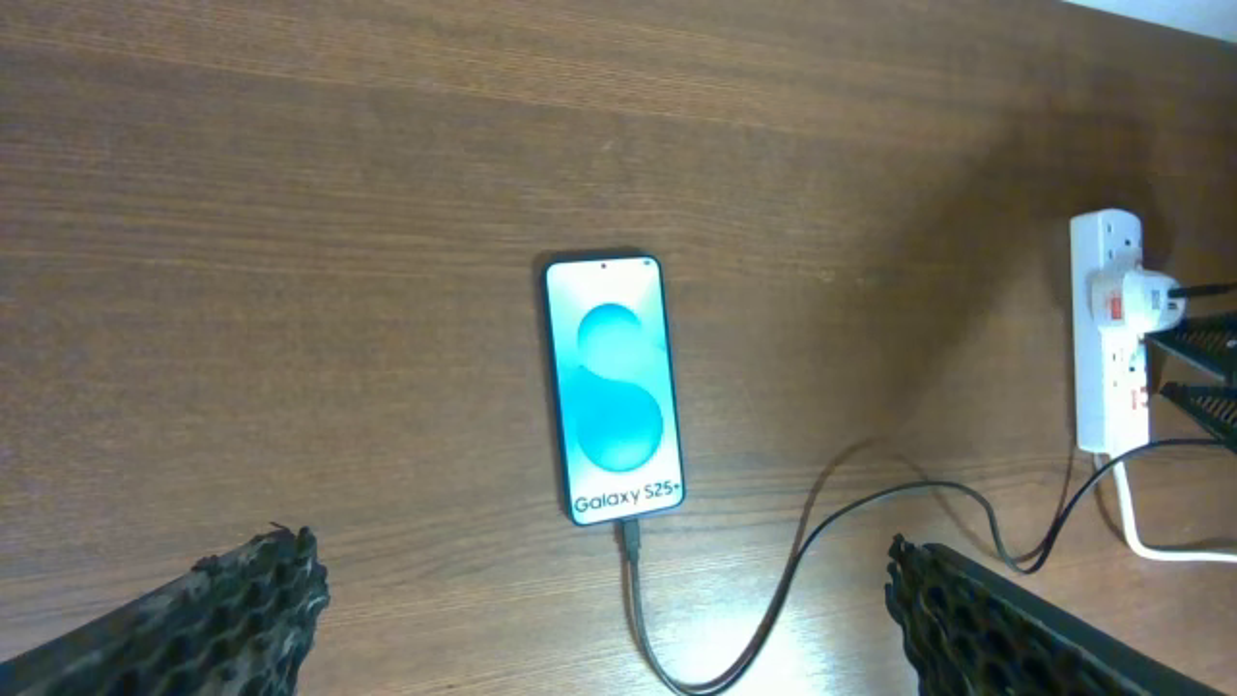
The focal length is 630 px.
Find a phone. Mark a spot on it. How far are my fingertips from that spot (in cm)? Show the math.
Where the fingertips would meet: pixel (613, 571), depth ≈ 9.5 cm
Phone: pixel (621, 453), depth ≈ 38.2 cm
Forward = object depth − fingertip depth = 38.2 − 9.5 = 28.7 cm
Right of the fingertips ≈ 0.2 cm
Down from the fingertips ≈ 3.0 cm
Total distance = √(forward² + right² + down²) = √(28.7² + 0.2² + 3.0²) = 28.9 cm
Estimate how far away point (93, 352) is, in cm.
29.8
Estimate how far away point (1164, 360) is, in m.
0.588
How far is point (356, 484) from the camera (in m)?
0.338
